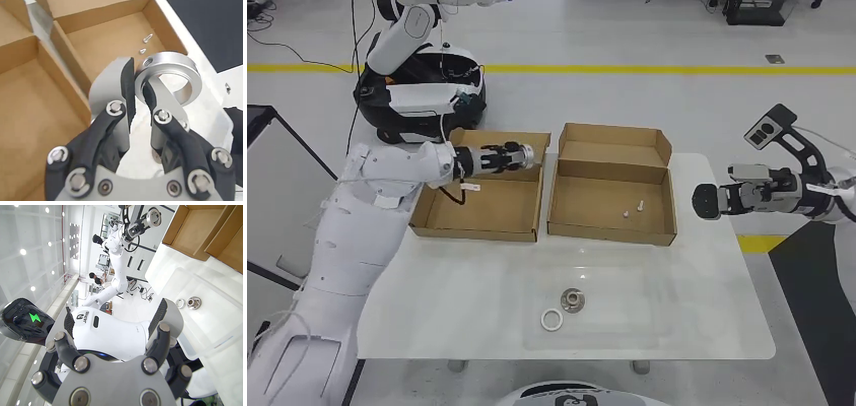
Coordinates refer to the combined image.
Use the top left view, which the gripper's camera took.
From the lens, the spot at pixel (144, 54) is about 47.5 centimeters away.
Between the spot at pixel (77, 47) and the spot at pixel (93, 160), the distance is 35.8 centimeters.
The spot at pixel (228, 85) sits 197.6 centimeters from the camera.
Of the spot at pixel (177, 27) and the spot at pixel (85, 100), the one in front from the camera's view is the spot at pixel (85, 100).
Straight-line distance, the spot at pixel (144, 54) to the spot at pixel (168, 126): 42.3 centimeters.
